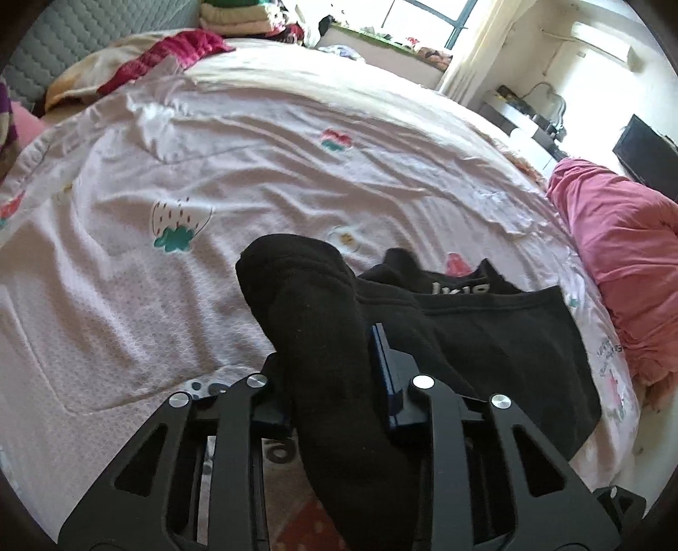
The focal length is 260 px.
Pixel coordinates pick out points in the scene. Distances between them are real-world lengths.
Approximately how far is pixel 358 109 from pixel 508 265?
410 millimetres

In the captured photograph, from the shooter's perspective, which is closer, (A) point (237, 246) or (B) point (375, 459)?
(B) point (375, 459)

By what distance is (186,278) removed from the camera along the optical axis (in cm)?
16.2

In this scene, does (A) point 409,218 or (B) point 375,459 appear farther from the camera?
(A) point 409,218

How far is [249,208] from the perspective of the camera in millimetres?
218

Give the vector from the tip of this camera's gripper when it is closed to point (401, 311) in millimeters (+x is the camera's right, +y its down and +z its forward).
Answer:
(44, -7, 44)

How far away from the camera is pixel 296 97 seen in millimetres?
405

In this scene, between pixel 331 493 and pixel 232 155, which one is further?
pixel 232 155

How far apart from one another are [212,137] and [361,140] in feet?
0.75

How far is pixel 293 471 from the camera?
112 mm

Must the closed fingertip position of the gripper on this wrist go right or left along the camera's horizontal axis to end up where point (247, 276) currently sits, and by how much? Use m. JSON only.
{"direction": "left", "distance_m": 0.040}

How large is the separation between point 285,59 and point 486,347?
1.04 meters

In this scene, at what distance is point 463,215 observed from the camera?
35.0 cm

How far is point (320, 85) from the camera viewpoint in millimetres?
561

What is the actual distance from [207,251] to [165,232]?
0.153 ft

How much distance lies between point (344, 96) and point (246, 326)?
23.68 inches

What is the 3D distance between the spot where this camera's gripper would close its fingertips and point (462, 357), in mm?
109

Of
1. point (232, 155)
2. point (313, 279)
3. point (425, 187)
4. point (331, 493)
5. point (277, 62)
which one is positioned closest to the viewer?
point (331, 493)

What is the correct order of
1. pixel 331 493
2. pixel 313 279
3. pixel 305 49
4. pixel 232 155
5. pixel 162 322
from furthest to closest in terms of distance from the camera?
pixel 305 49 > pixel 232 155 > pixel 162 322 > pixel 313 279 > pixel 331 493

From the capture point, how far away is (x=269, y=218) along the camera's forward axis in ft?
0.73

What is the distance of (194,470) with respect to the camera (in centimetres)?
4.8

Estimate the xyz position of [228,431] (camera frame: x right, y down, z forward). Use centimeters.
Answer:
(-2.9, 4.3, 5.5)

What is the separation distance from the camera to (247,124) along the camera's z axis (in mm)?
306

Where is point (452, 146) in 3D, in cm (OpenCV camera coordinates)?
(26.7, -28.9, 51.9)

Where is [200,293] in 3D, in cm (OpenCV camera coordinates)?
(-9.3, 1.6, 15.9)

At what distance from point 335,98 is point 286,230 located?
45.1 centimetres

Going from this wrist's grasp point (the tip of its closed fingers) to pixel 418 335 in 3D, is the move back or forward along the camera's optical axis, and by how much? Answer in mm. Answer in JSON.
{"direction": "forward", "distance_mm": 27}
